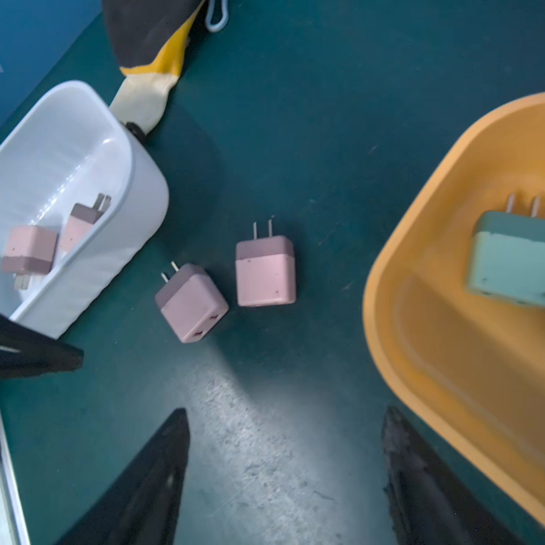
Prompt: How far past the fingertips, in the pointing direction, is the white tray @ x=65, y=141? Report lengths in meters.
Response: 0.261 m or so.

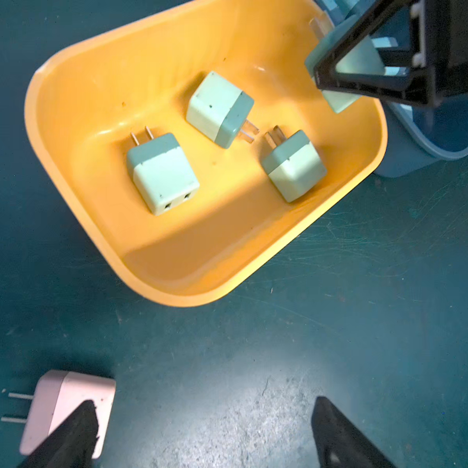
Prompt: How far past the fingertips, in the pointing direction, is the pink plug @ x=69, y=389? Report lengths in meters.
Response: 0.042 m or so.

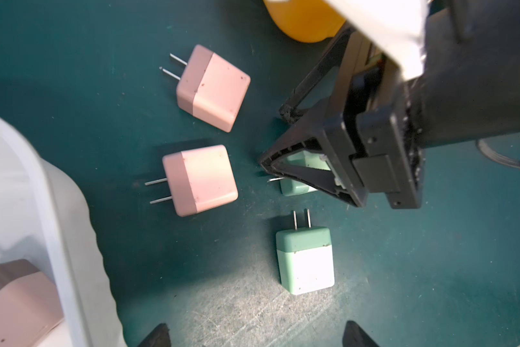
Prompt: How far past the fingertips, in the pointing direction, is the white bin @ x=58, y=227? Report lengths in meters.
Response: 0.016 m or so.

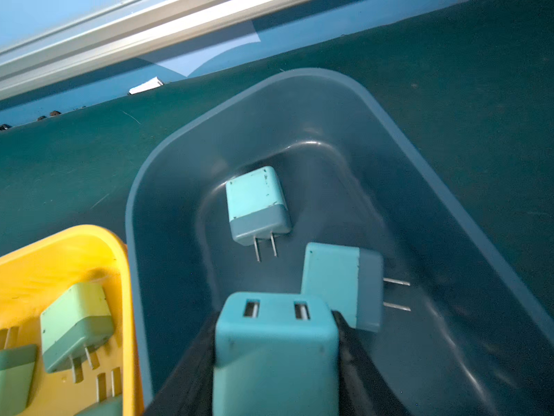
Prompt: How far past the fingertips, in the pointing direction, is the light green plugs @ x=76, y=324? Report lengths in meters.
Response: 0.052 m or so.

